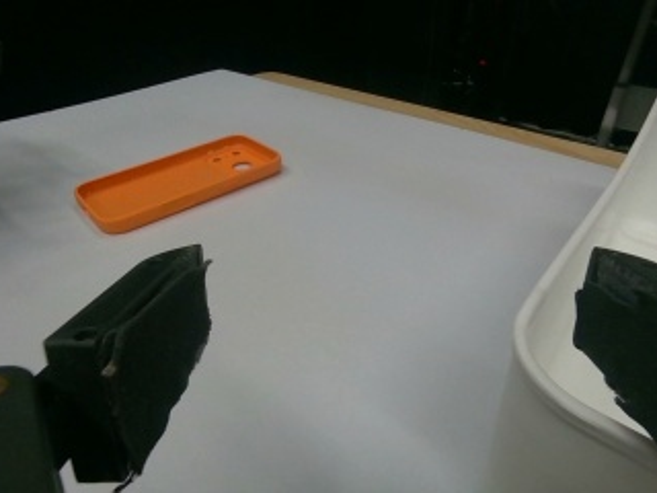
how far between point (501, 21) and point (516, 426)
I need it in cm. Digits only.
181.1
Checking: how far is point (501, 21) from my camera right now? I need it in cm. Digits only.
158.6
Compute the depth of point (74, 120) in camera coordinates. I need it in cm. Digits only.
50.3
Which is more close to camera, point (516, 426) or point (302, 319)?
point (516, 426)
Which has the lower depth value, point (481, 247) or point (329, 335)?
point (329, 335)
